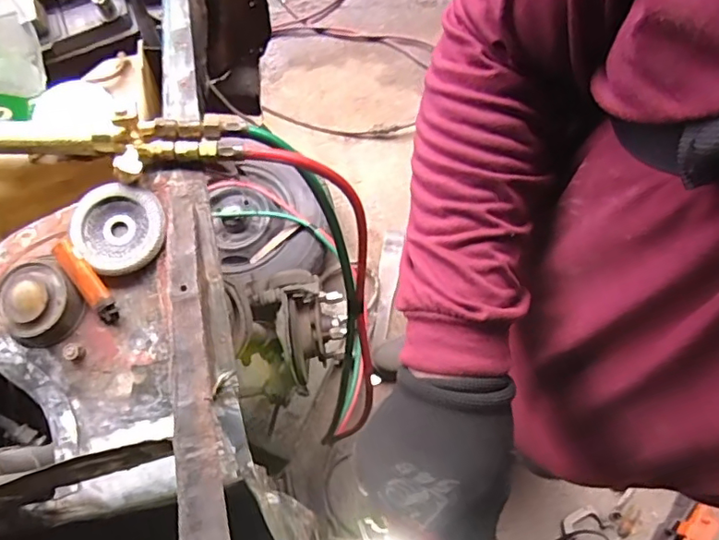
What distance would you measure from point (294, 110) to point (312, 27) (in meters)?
0.395

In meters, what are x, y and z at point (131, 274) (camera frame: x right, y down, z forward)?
(-0.202, 0.004, 0.481)

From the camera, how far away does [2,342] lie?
478 millimetres

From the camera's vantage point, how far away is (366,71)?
1.898m

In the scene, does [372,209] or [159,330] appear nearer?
[159,330]

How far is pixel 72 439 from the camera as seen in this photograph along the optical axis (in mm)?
469

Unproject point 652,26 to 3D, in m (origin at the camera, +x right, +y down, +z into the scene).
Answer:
(0.122, -0.101, 0.223)

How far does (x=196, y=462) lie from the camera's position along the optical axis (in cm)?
40.3

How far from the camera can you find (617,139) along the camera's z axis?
30.5 centimetres

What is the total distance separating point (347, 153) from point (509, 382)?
4.817ft

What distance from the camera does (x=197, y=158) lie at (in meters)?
0.496

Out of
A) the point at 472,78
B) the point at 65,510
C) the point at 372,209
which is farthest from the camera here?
the point at 372,209

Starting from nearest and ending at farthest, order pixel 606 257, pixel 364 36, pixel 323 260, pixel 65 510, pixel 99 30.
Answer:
pixel 606 257
pixel 65 510
pixel 99 30
pixel 323 260
pixel 364 36

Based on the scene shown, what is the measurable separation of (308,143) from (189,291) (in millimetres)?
1385

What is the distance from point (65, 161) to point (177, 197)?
0.121 m

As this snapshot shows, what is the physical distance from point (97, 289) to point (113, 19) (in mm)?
338

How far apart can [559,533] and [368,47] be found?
1653mm

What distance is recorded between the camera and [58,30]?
61.4cm

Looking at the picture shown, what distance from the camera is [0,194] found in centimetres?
50.4

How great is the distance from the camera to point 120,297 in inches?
18.90

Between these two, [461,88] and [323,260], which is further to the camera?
[323,260]

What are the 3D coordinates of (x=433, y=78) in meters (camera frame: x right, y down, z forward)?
(0.050, -0.129, 0.366)

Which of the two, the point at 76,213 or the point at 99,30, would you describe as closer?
the point at 76,213
